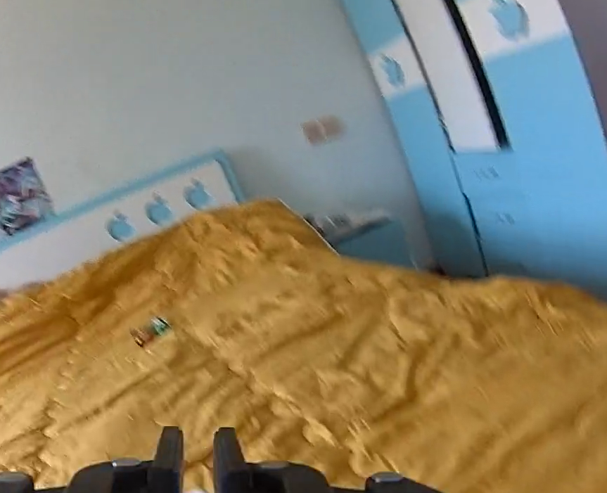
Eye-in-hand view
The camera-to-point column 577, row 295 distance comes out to 67 centimetres.
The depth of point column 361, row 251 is 196 centimetres.
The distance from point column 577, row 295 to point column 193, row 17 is 200 centimetres.
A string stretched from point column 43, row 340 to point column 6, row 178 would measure 81 centimetres.
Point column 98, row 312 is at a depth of 165 centimetres.
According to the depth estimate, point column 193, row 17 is 214 centimetres from the camera.
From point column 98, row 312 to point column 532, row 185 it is 155 centimetres.
